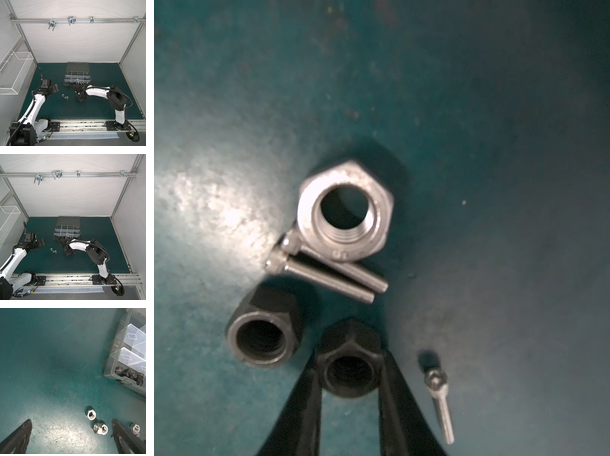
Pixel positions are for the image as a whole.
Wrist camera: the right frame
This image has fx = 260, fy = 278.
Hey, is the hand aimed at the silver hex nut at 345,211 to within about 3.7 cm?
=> no
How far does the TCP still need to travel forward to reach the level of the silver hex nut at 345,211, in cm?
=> 0.9 cm
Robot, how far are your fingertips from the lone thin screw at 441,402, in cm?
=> 4.0 cm
